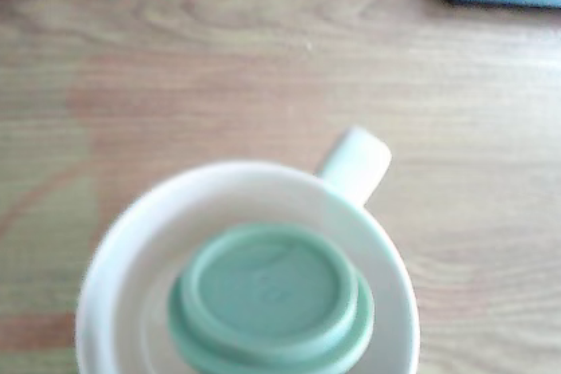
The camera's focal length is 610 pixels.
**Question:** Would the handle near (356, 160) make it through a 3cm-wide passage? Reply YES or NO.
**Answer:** YES

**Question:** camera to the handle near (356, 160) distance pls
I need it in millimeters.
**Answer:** ~167mm

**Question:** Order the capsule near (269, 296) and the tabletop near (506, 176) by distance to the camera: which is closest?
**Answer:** the capsule

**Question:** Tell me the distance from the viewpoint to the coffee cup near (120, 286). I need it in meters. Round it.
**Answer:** ~0.16m

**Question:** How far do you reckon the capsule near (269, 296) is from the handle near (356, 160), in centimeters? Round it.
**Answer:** ~9cm

